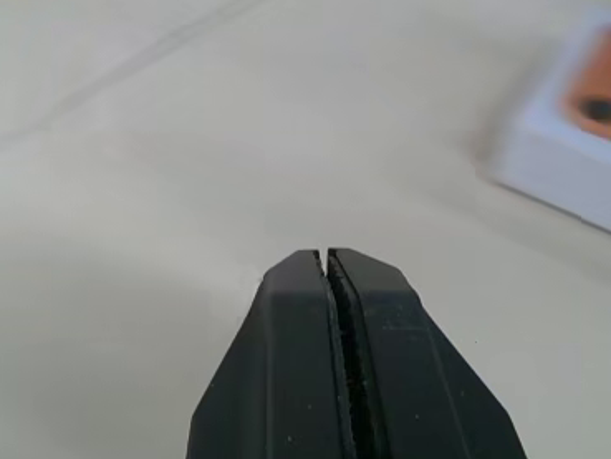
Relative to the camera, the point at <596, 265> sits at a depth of 221 mm.
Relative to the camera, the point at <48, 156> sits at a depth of 245 mm.
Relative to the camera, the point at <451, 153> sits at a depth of 251 mm.
